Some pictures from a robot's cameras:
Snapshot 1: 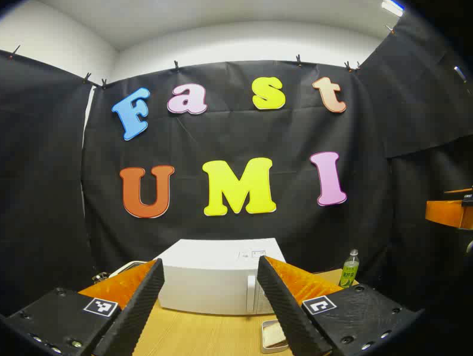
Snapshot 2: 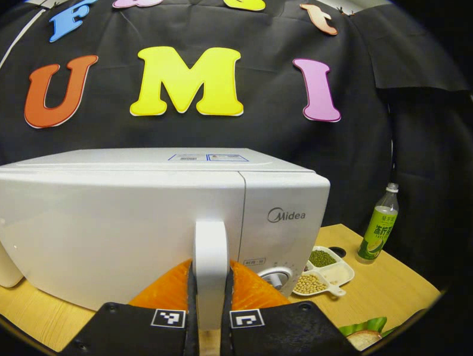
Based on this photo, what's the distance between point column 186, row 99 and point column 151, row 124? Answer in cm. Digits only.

12.8

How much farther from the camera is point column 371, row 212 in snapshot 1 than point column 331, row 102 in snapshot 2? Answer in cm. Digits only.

23.8

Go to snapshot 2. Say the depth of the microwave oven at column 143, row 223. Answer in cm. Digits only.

11.6

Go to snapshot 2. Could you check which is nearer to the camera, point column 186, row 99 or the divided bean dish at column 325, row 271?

divided bean dish at column 325, row 271

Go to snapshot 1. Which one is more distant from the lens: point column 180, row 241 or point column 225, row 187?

point column 225, row 187

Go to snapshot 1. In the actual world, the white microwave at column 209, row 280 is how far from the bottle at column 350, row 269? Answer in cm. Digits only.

44.3

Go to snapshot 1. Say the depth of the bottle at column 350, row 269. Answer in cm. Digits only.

47.0

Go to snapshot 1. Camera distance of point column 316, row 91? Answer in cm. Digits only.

89.6

